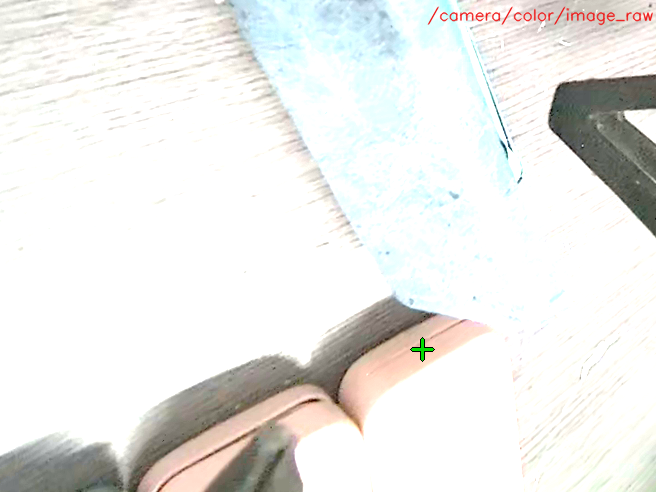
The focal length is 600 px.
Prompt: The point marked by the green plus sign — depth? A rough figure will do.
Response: 25 centimetres

